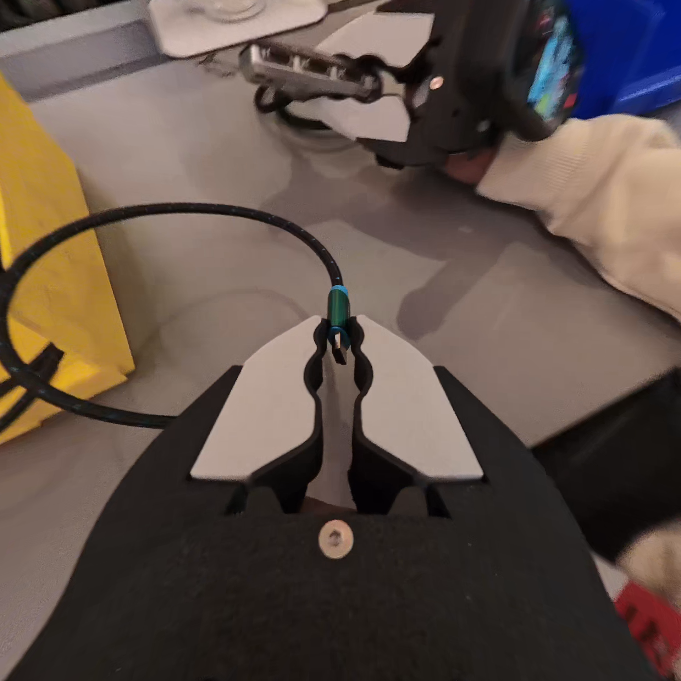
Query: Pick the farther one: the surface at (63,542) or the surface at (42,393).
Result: surface at (63,542)
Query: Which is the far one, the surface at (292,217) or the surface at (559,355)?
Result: surface at (292,217)
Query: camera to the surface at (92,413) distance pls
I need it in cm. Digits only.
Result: 12.7
